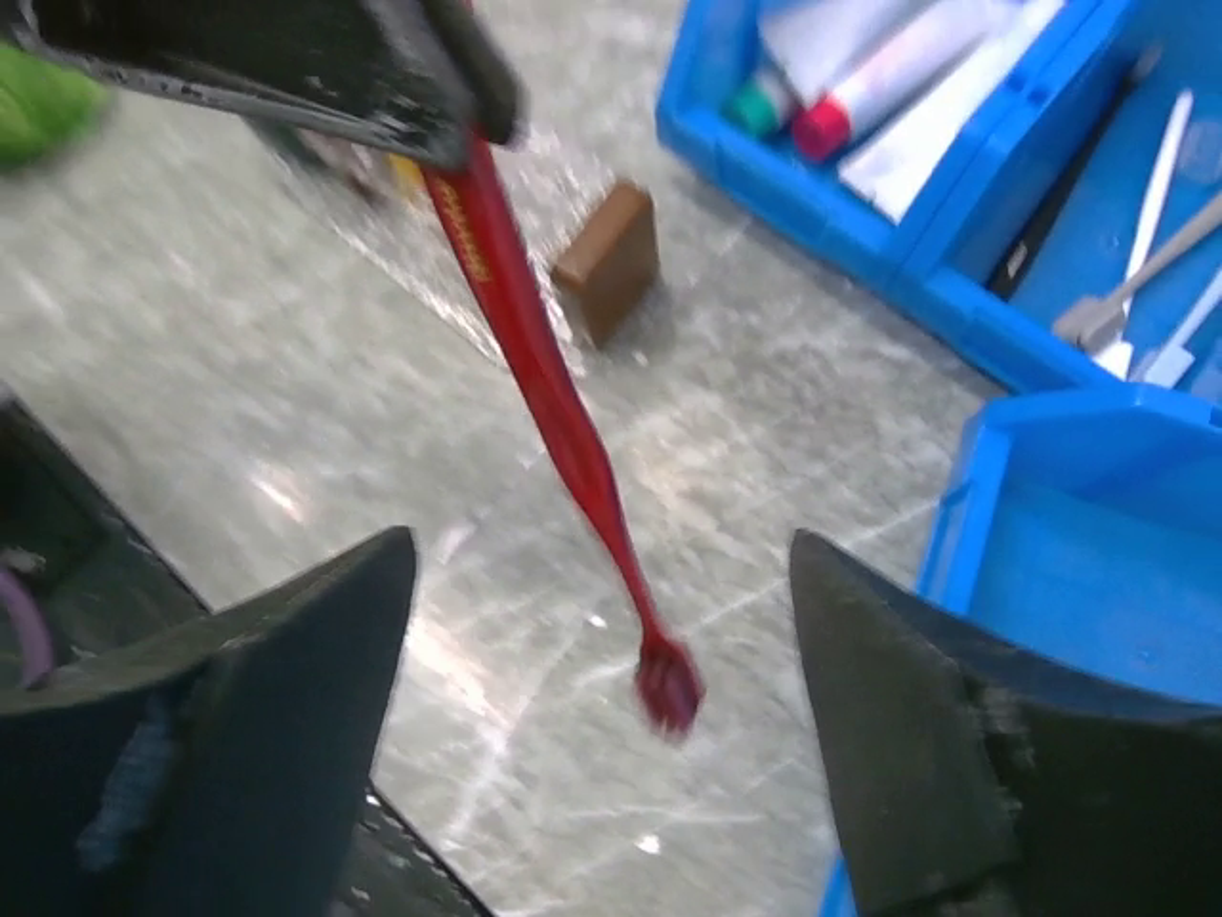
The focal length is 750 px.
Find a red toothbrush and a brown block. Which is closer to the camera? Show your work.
Red toothbrush: at (468, 199), depth ≈ 14.8 cm
Brown block: at (604, 272), depth ≈ 35.1 cm
Compare the depths: 14.8 < 35.1
Answer: red toothbrush
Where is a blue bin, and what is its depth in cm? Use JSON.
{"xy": [1075, 543], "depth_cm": 36.6}
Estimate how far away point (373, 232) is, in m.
0.450
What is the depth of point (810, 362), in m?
0.405
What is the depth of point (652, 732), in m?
0.366
